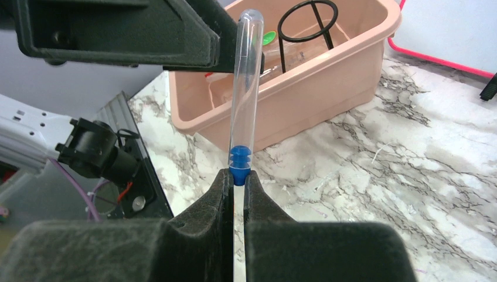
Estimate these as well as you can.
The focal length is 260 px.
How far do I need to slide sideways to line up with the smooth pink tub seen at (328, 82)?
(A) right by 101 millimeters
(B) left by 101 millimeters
A
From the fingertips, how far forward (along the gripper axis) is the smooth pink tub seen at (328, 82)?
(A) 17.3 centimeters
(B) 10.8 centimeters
A
